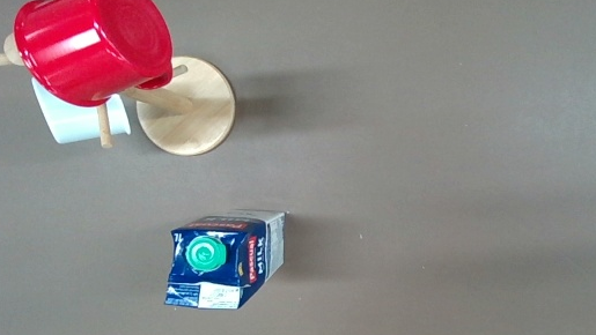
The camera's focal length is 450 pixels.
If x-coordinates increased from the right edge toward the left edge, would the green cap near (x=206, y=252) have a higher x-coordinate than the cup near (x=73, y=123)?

no

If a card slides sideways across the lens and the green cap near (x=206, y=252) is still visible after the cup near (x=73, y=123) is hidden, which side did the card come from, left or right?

left

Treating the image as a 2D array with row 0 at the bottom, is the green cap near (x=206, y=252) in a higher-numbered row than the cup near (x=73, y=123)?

no

